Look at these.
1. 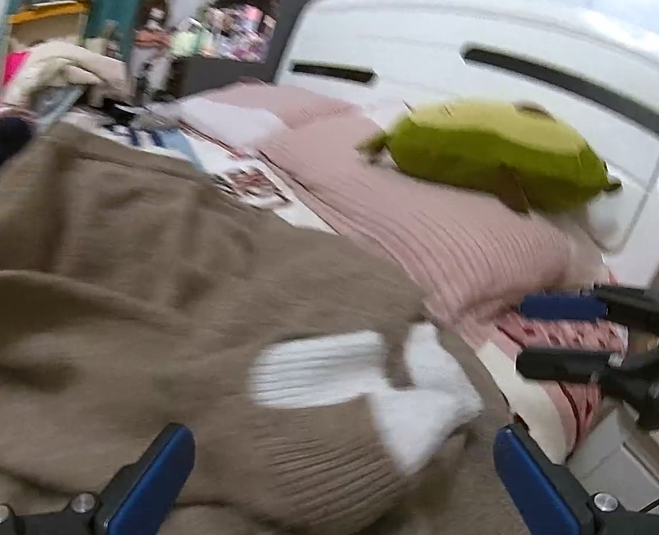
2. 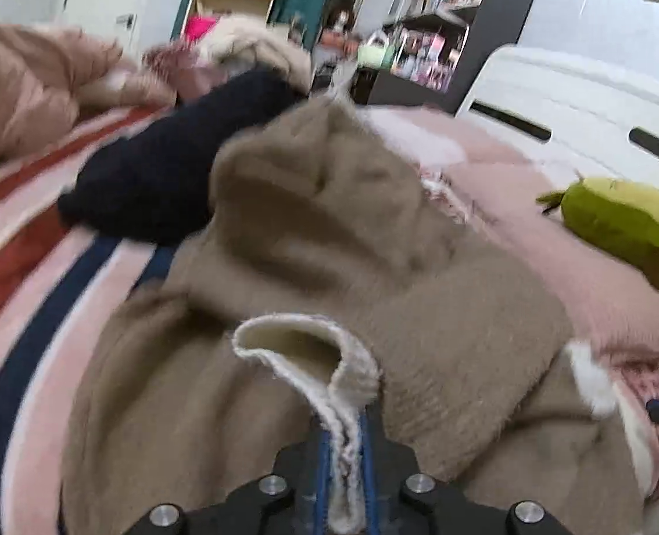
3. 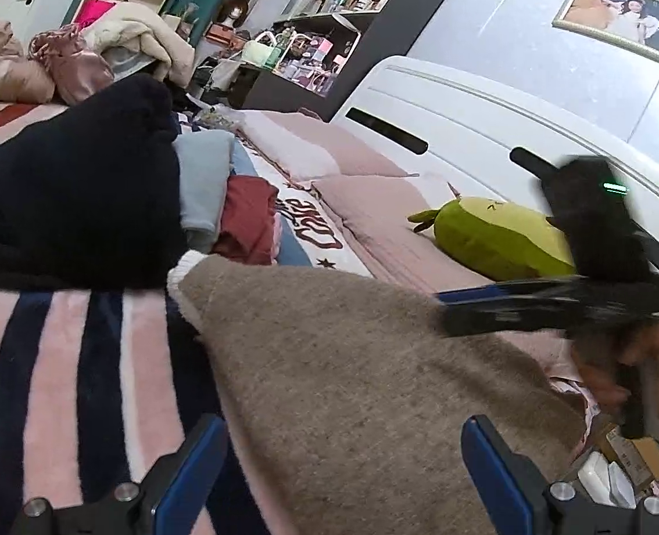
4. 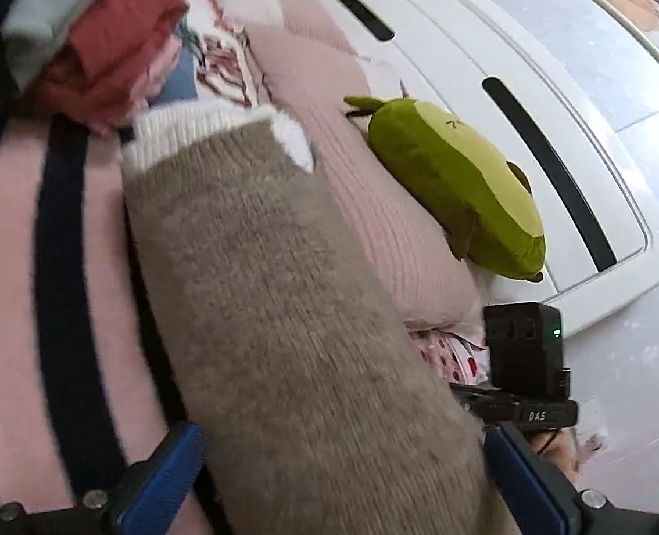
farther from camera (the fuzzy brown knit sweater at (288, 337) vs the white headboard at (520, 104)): white headboard
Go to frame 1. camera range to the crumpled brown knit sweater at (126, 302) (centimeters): 20.7
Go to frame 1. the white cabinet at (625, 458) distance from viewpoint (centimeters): 30.7
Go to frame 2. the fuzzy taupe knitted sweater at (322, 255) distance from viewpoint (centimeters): 26.4
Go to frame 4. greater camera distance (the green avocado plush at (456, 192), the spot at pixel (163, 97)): green avocado plush at (456, 192)
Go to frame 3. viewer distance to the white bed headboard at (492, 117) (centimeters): 94.7
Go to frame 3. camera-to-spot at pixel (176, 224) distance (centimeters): 30.2
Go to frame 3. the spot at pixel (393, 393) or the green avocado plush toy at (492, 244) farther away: green avocado plush toy at (492, 244)
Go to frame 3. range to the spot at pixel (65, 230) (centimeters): 23.7
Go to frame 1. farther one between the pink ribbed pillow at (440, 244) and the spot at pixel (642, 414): pink ribbed pillow at (440, 244)
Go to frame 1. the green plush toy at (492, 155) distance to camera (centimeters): 44.5
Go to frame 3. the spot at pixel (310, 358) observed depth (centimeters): 19.9
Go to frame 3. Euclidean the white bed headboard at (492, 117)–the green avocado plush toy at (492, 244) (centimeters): 60.4
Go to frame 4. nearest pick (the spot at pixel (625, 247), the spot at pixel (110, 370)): spot at pixel (110, 370)
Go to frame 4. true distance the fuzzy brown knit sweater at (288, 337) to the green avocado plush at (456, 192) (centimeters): 42.1
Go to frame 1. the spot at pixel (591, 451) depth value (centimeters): 35.1
